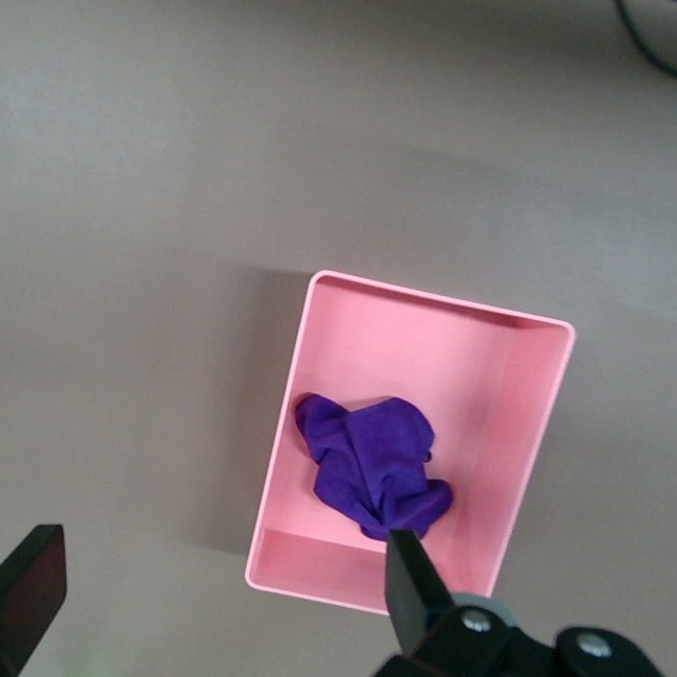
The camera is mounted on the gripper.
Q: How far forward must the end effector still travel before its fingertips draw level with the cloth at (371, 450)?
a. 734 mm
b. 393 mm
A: b.
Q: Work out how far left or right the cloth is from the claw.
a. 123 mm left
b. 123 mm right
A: b.
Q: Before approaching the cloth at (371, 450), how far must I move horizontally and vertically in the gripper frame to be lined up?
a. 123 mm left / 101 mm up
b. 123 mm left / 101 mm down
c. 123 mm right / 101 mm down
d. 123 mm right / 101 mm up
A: c.
